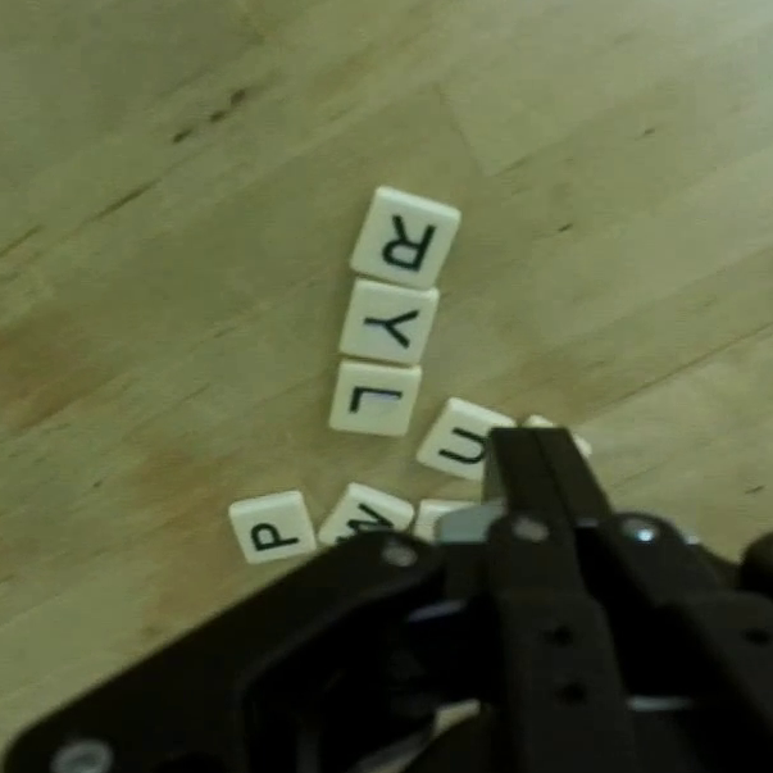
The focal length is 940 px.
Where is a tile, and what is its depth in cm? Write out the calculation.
Location: (407, 233)
Edges: (362, 225), (447, 254)
Size in pixels = sqrt((447 - 362)**2 + (254 - 225)**2) = 90 px
True size ~ 1.9 cm
Distance from the camera = focal length * true size / size in pixels = 940 * 1.9 / 90 = 19.8 cm
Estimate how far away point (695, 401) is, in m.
0.23
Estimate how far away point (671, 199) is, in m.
0.20
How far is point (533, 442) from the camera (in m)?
0.16
